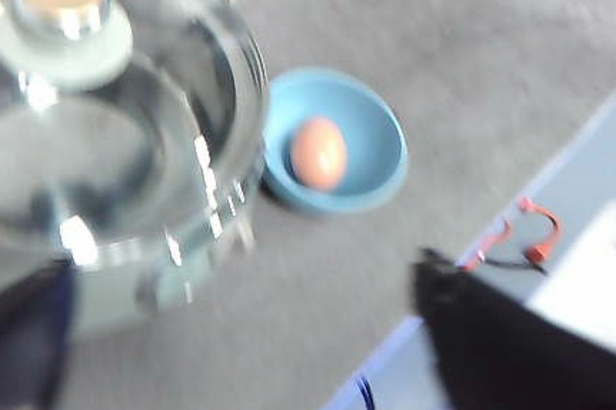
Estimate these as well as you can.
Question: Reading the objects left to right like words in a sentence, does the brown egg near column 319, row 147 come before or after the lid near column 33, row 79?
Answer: After

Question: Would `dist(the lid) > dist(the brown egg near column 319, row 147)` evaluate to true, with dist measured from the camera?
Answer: No

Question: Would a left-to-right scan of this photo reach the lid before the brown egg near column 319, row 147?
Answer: Yes

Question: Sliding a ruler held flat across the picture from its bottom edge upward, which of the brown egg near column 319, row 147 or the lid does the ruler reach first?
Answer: The brown egg

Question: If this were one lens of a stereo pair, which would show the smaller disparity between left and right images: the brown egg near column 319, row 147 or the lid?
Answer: The brown egg

